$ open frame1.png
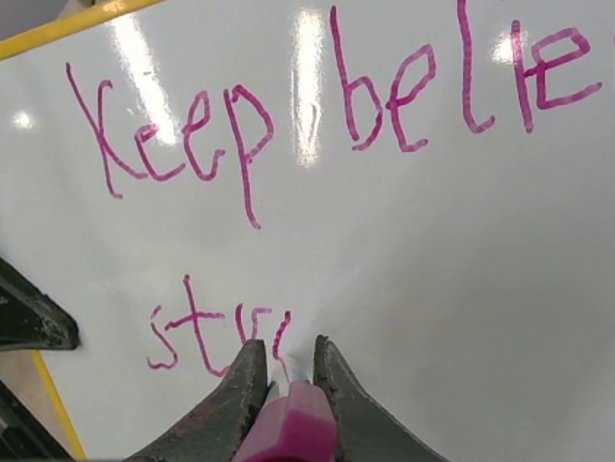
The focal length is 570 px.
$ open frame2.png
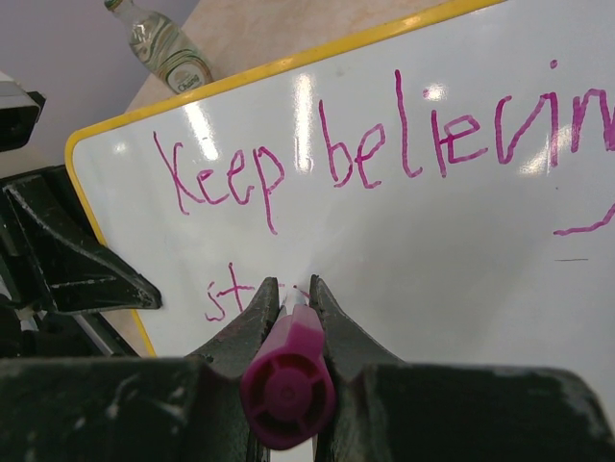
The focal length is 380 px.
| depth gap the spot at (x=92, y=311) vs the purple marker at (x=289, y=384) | 21.2 centimeters |
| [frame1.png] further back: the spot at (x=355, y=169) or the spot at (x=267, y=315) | The spot at (x=267, y=315) |
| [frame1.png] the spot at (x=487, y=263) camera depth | 17.2 centimeters |
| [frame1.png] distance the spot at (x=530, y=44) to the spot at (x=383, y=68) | 3.9 centimeters |
